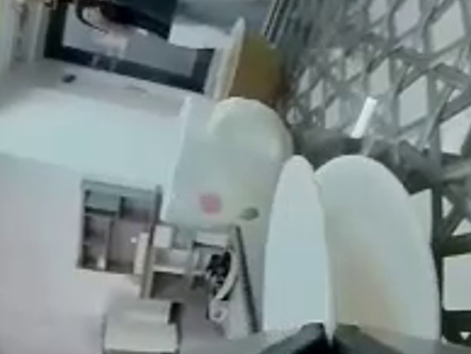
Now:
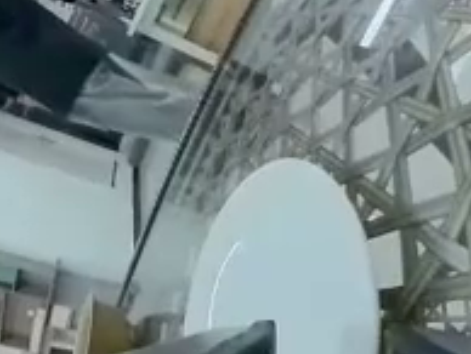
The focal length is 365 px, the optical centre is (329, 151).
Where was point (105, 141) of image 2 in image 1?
[189, 84]
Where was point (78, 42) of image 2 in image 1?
out of view
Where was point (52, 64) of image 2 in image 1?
out of view
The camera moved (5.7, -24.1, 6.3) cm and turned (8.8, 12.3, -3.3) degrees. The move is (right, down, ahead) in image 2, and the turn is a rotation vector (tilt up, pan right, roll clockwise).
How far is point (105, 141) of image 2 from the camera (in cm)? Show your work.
Same point in image 1: (189, 84)
Lens distortion: too large to triangulate
Depth ≈ 484.2 cm
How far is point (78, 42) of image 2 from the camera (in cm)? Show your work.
Same point in image 1: out of view, so can't triangulate
Depth ≈ 108.5 cm
